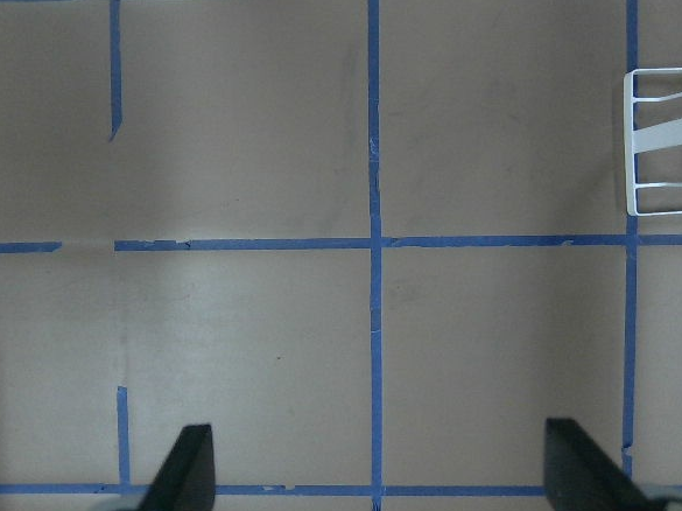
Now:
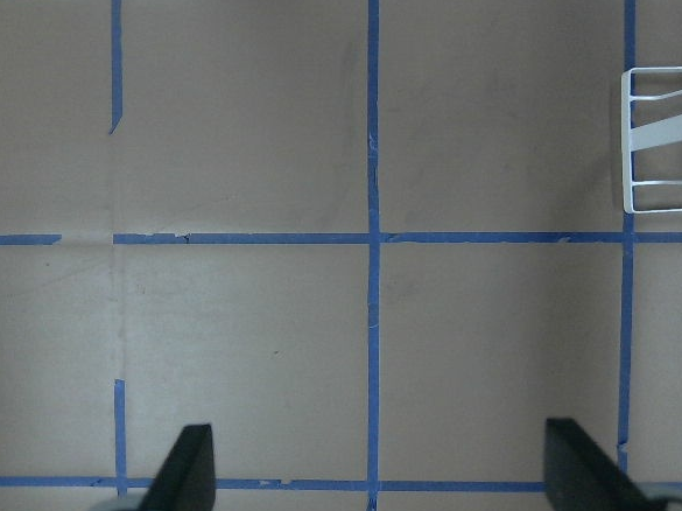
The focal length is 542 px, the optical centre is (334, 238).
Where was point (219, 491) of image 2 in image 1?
[222, 497]
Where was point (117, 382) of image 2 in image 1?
[119, 389]
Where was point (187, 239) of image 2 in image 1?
[188, 246]
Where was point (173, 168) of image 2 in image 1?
[173, 174]
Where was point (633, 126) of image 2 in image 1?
[636, 128]
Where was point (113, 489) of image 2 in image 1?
[117, 495]
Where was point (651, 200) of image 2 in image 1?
[654, 202]
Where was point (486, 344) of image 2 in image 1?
[490, 348]
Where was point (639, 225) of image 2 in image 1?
[643, 228]
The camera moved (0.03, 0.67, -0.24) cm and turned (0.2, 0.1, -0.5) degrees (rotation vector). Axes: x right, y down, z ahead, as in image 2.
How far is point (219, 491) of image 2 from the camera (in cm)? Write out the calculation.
Same point in image 1: (222, 497)
Lens distortion: small
Without the rotation = (222, 497) rotated by (-0.2, -0.1, 0.5) degrees = (219, 498)
Shift in y = 498 - 491 = 7 px, too small to triangulate
Depth by eye ≈ 53.2 cm
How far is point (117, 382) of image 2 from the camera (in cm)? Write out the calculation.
Same point in image 1: (119, 389)
Lens distortion: small
Without the rotation = (119, 389) rotated by (-0.2, -0.1, 0.5) degrees = (116, 389)
Shift in y = 389 - 382 = 7 px, too small to triangulate
Depth by eye ≈ 53.1 cm
